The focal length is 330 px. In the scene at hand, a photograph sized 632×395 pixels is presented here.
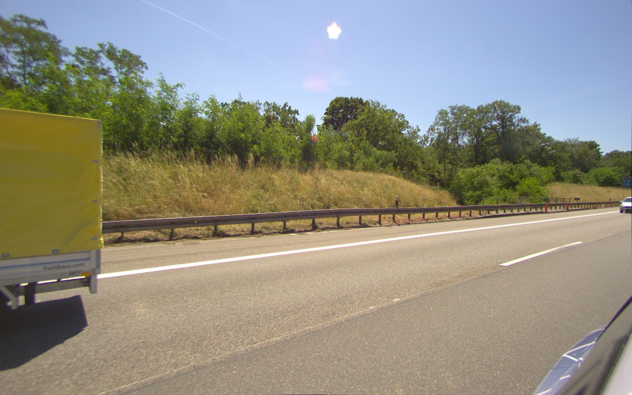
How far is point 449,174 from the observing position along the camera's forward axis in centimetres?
4671

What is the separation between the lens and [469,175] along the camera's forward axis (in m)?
52.0

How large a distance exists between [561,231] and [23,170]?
1645 cm

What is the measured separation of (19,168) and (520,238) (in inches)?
493

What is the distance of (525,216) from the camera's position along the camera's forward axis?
71.2ft

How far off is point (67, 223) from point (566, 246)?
11.3 metres

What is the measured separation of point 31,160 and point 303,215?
9.69 meters

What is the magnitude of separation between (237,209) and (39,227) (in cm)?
962

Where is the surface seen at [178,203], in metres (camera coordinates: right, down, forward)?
(-5.00, 0.34, 12.29)

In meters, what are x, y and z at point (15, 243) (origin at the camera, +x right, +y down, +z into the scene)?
(-2.99, 0.49, 3.30)

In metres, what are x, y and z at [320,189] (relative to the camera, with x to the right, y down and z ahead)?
(0.44, -0.19, 16.82)

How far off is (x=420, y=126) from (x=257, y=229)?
25834mm

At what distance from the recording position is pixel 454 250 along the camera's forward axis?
27.8 feet

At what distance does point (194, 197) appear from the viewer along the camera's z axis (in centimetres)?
1258

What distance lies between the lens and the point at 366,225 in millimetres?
14471

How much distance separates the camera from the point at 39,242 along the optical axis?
3.42 metres

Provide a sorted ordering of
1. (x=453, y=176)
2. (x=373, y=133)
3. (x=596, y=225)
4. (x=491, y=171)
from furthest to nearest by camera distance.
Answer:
(x=491, y=171) → (x=453, y=176) → (x=373, y=133) → (x=596, y=225)

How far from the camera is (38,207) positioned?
11.2ft

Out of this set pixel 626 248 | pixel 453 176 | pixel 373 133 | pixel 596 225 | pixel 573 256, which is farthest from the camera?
pixel 453 176

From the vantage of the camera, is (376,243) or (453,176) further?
(453,176)

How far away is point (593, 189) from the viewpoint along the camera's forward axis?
55432 mm

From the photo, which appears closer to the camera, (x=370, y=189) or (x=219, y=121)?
(x=219, y=121)

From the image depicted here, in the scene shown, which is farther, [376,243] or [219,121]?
[219,121]
